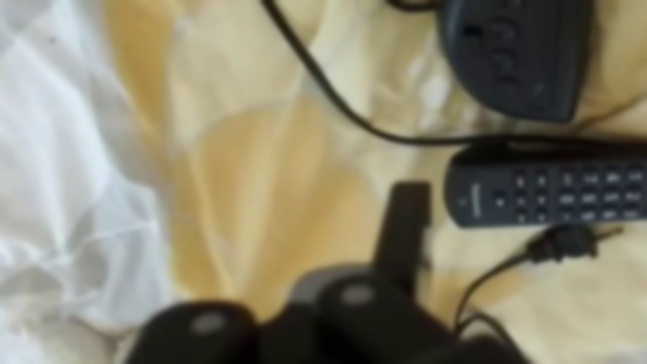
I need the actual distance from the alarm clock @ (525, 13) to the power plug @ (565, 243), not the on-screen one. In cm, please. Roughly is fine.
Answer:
15
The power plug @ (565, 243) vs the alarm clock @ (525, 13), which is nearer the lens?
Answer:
alarm clock
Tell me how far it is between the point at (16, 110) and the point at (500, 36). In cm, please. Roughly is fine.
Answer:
26
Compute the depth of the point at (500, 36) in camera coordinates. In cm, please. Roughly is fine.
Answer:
35
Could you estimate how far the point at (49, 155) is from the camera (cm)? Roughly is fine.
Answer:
49
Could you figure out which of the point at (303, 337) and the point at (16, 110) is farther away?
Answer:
point at (16, 110)
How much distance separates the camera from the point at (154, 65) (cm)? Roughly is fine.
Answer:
44
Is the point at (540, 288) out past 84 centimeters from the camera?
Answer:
no
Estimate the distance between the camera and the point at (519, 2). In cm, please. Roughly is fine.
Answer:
33
